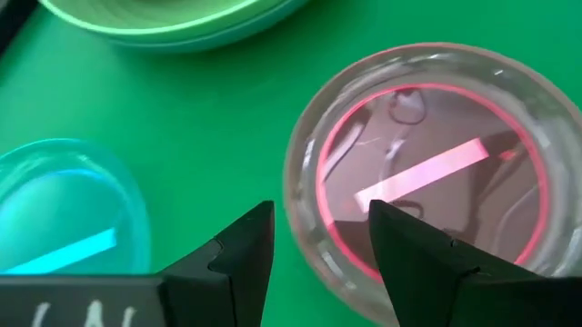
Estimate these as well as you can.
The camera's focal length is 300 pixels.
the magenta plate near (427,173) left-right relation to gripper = right
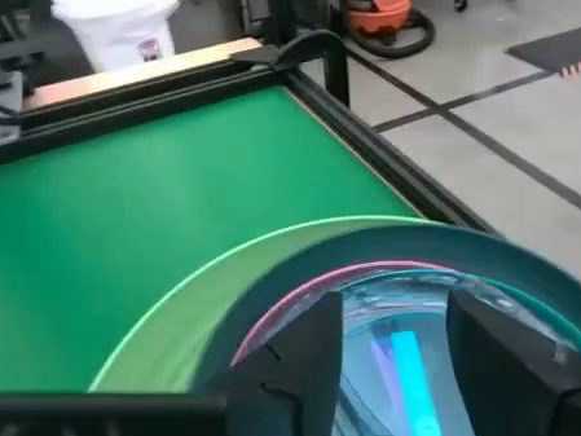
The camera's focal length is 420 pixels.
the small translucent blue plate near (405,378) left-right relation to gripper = right
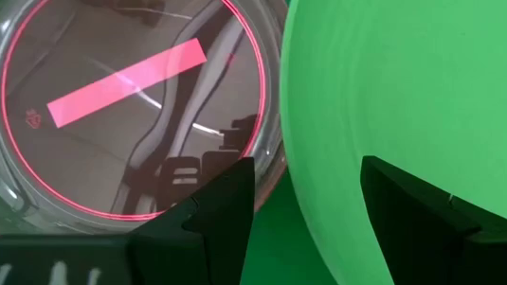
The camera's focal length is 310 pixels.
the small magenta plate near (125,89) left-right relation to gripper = left
